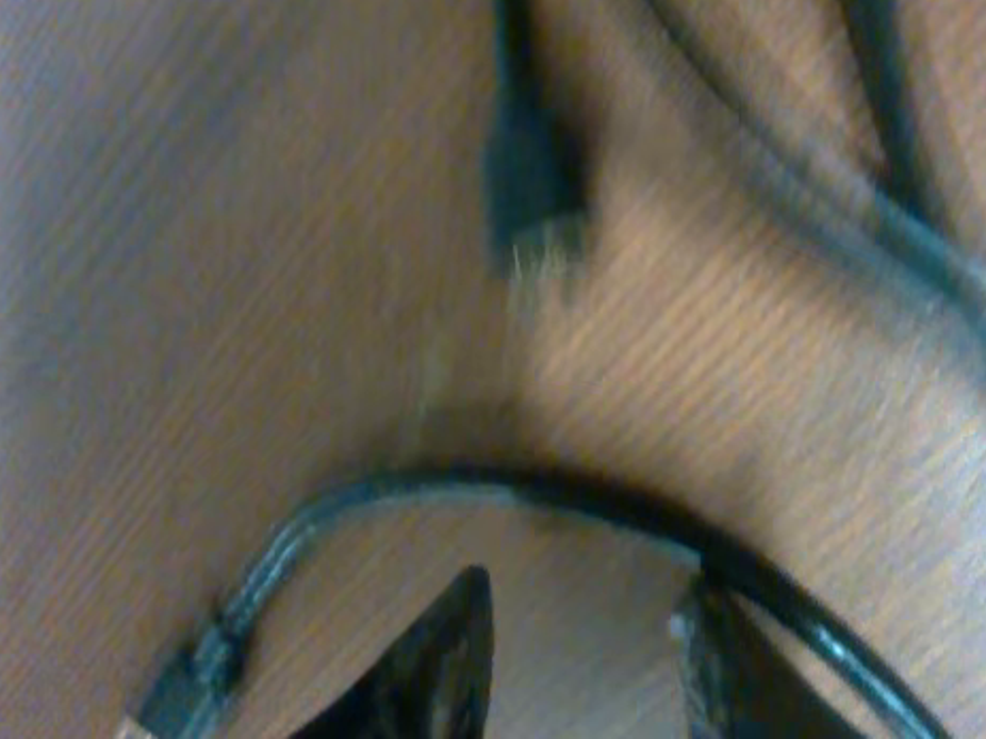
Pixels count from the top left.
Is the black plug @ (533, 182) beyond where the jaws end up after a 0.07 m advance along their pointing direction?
No.
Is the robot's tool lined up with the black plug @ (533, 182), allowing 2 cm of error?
No.
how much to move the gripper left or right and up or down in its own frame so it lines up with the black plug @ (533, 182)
0.010 m to the left; 0.051 m up.
